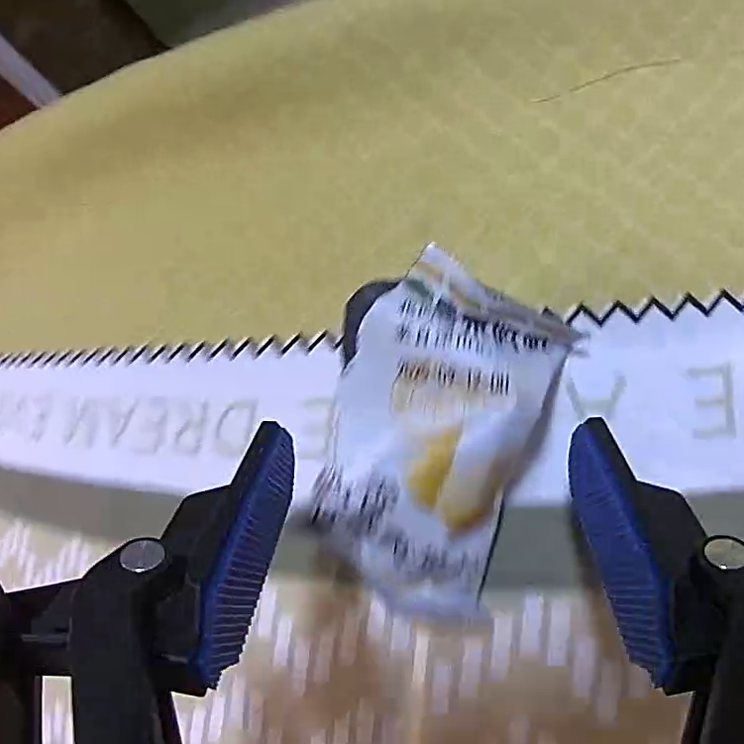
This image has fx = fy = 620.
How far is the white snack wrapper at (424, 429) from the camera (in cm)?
16.1
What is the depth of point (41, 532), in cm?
21.4
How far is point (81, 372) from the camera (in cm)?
24.2
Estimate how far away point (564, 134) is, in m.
0.198
